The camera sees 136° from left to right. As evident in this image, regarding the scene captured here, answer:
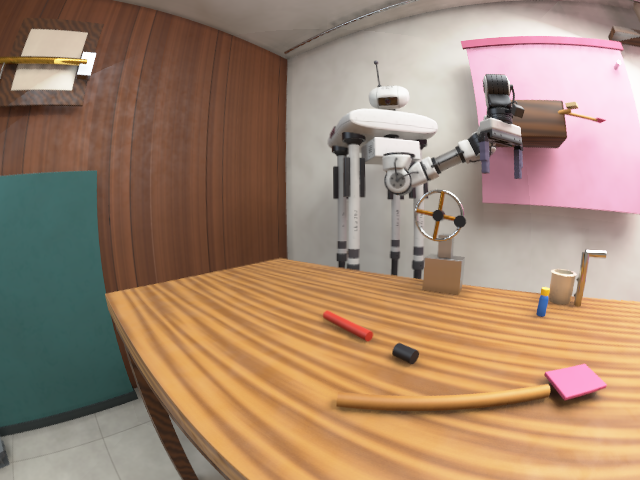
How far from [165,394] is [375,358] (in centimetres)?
29.5

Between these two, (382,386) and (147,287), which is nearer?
(382,386)

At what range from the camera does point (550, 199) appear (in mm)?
940

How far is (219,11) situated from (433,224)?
6.565 ft

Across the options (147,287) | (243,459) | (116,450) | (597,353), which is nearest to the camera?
(243,459)

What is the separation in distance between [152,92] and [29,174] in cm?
86.4

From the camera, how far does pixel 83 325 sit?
94.3 centimetres

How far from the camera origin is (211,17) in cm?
131.0

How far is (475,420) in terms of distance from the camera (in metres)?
0.207

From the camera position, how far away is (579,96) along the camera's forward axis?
2.411 ft

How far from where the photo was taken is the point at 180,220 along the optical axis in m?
1.504

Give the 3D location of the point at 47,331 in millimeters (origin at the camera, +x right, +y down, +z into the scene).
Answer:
(-1336, 448, 773)

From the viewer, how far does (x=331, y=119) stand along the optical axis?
1.865 meters

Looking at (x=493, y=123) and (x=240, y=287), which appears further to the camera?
(x=240, y=287)

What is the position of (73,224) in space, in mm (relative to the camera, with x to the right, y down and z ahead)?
(-1186, -75, 907)

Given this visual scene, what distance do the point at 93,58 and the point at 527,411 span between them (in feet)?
6.196

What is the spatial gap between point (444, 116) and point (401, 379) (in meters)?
1.544

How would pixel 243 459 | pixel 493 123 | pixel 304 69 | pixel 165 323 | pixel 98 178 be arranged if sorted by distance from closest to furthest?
pixel 243 459, pixel 165 323, pixel 493 123, pixel 98 178, pixel 304 69

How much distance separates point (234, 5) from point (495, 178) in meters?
1.892

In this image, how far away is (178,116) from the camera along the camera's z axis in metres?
1.399

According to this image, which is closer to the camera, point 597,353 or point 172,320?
point 597,353

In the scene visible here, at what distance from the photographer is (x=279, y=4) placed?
1276 millimetres

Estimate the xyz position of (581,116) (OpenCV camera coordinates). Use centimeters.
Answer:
(111.6, -52.7, 66.6)
